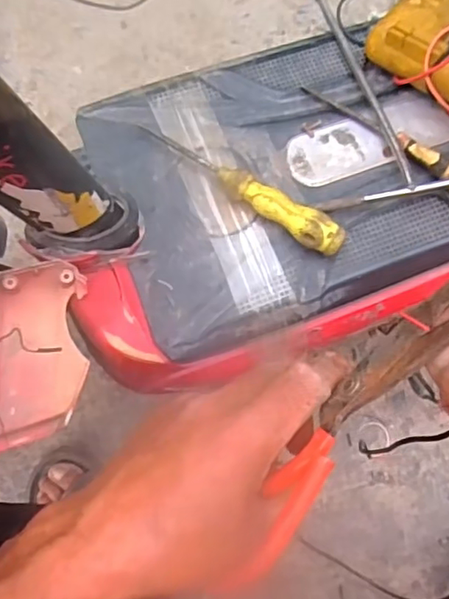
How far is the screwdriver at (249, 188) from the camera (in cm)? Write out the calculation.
Edges: (140, 127), (333, 254)
True size across the line of sight ≈ 19.8 cm
Size in the image = √((333 - 140)² + (254 - 127)²) = 231 px
Focal length ≈ 570 px
Depth = focal length × true size / size in the image = 570 × 19.8 / 231 = 48.9 cm
